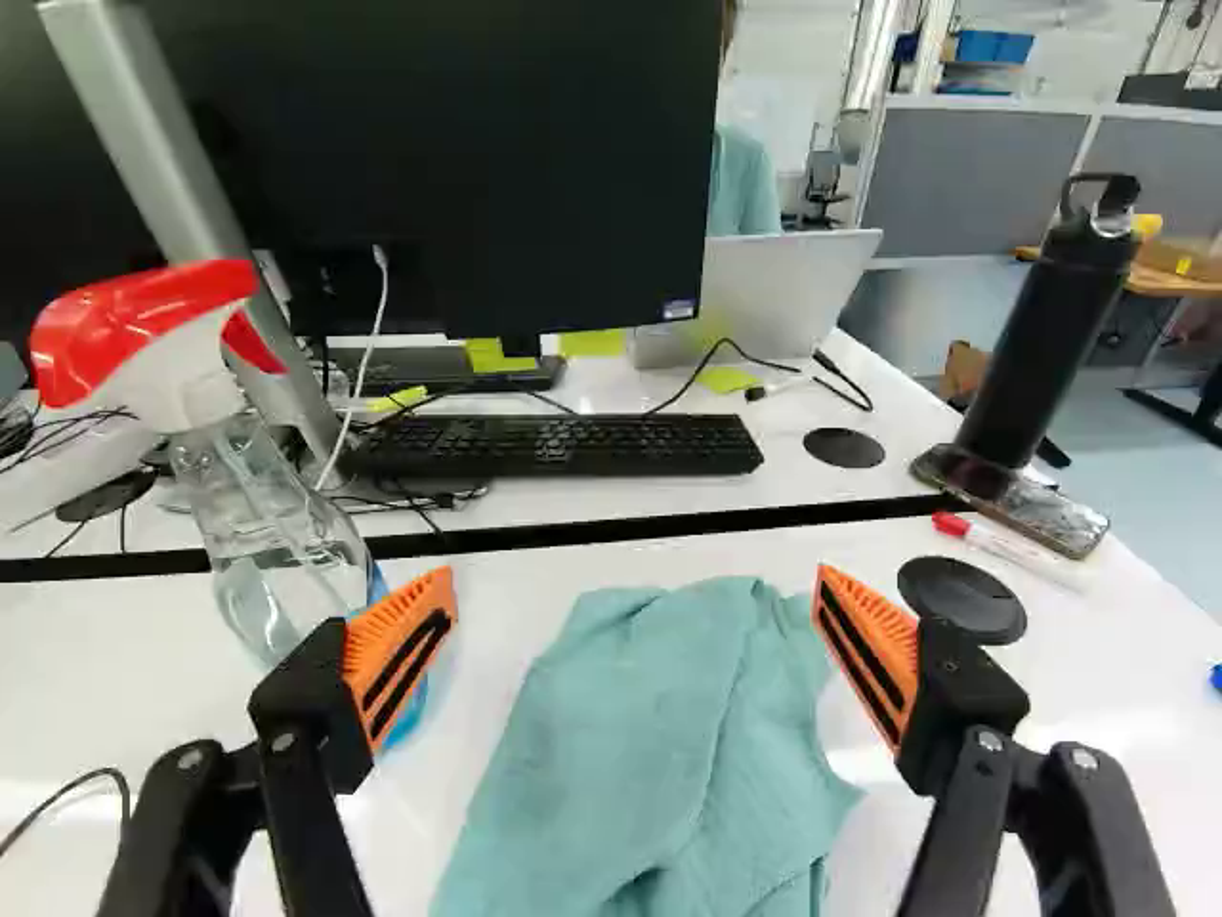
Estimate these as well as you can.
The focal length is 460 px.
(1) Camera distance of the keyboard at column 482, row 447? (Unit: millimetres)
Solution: approx. 484mm
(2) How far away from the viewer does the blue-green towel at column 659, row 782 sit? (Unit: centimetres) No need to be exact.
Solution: approx. 23cm
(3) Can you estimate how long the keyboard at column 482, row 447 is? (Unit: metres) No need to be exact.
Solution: approx. 0.43m
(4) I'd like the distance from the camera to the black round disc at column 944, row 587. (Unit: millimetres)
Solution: approx. 368mm
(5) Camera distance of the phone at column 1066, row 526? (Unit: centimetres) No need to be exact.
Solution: approx. 41cm
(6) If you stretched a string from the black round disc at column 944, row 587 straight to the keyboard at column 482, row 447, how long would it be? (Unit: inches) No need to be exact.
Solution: approx. 18in
